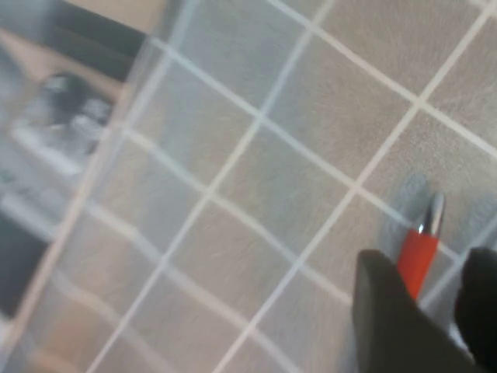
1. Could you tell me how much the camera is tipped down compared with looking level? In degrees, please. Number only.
75
